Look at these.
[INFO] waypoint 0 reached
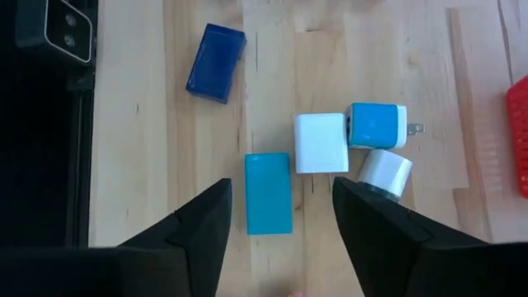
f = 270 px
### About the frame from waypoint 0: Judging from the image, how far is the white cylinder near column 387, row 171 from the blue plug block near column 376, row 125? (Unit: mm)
35

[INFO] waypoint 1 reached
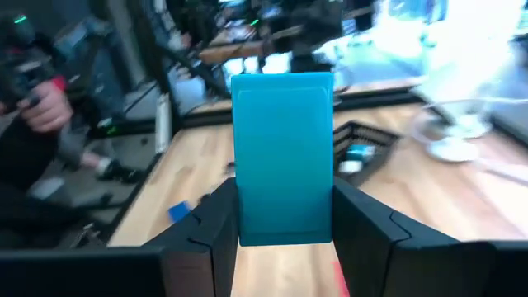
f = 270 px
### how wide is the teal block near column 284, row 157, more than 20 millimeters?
yes

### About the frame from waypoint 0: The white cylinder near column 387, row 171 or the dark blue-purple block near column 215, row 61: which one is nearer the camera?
white cylinder

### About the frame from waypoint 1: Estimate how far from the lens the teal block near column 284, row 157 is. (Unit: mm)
97

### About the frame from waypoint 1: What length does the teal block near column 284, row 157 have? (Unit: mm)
64

